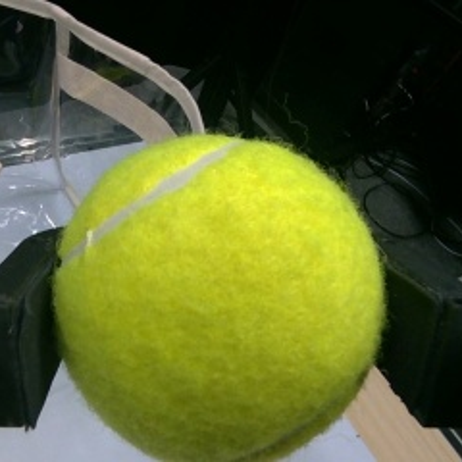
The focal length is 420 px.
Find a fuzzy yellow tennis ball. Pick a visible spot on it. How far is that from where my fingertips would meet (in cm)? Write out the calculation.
Where the fingertips would meet: pixel (205, 254), depth ≈ 11.2 cm
Fuzzy yellow tennis ball: pixel (218, 297), depth ≈ 6.6 cm
Forward = object depth - fingertip depth = 6.6 - 11.2 = -4.6 cm
Right of the fingertips ≈ -0.2 cm
Down from the fingertips ≈ 0.4 cm
Straight-line distance = sqrt(forward^2 + right^2 + down^2) = sqrt((-4.6)^2 + (-0.2)^2 + 0.4^2) = 4.6 cm
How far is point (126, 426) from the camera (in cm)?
7.5
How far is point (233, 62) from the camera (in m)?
1.41
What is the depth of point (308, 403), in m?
0.07
